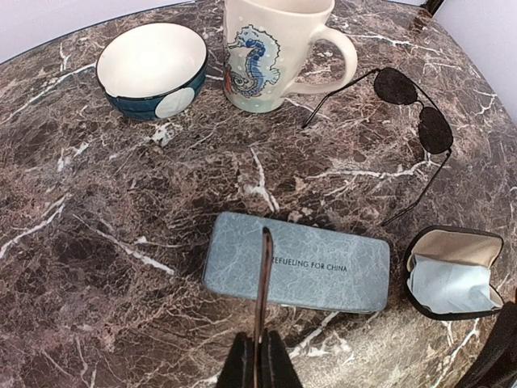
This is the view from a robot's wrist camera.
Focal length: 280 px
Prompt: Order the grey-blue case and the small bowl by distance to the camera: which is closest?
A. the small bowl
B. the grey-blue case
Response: B.

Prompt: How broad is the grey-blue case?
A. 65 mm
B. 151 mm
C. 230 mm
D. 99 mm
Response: A.

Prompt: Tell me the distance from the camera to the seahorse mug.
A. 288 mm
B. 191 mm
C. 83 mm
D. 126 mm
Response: B.

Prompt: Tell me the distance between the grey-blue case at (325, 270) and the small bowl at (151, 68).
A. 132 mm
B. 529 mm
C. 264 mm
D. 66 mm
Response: C.

